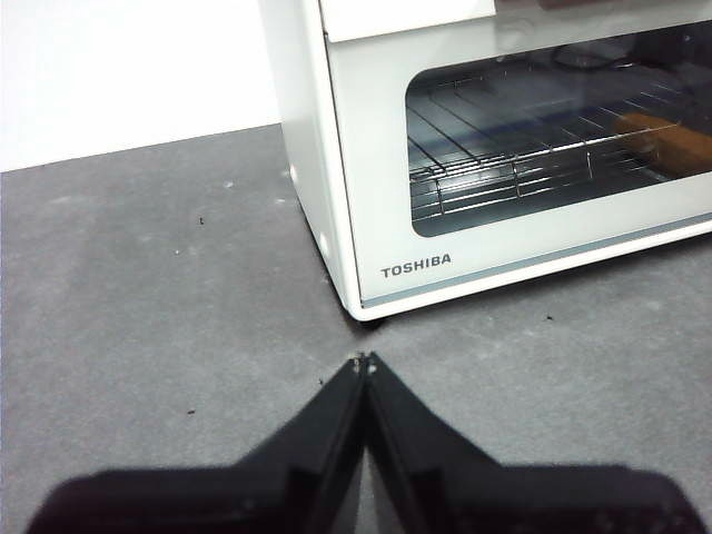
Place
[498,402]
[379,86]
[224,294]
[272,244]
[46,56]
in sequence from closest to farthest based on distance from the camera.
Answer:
1. [379,86]
2. [498,402]
3. [224,294]
4. [272,244]
5. [46,56]

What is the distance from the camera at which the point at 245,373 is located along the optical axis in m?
0.298

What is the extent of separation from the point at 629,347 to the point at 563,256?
0.062 meters

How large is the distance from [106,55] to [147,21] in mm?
66

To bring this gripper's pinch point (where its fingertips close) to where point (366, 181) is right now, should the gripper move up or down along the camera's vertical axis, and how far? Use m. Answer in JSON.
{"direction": "up", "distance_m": 0.070}

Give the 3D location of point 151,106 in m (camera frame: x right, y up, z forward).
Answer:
(-0.279, 0.213, 0.668)

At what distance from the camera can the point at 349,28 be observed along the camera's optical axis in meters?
0.201

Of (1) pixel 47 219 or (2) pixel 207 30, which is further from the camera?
(2) pixel 207 30

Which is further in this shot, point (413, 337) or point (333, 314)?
point (333, 314)

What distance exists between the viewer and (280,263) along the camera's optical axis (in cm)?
39.8

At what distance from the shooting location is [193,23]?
0.632m

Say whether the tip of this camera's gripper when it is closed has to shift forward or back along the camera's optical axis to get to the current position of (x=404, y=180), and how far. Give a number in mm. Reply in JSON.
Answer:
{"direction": "forward", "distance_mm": 122}

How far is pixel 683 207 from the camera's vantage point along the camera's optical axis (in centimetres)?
31.0

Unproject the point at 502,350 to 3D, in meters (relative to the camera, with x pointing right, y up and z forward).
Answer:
(0.080, -0.048, 0.292)

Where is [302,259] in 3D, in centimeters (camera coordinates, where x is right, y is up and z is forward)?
(-4.9, 0.6, 39.9)

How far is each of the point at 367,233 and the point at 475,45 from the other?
98mm

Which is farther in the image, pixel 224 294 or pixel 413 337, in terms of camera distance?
pixel 224 294

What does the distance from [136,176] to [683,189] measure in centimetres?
54.3

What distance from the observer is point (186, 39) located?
639 mm

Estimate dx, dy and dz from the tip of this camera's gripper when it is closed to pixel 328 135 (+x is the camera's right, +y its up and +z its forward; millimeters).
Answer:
(-17, 89, 101)

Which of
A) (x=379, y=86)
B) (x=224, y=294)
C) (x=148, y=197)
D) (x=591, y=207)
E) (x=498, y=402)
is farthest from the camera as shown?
(x=148, y=197)

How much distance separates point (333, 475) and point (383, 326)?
9.46 inches

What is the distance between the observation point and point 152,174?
593 mm

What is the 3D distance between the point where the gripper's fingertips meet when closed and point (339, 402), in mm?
24

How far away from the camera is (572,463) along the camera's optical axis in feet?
0.752

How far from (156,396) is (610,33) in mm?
299

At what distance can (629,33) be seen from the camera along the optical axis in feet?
0.775
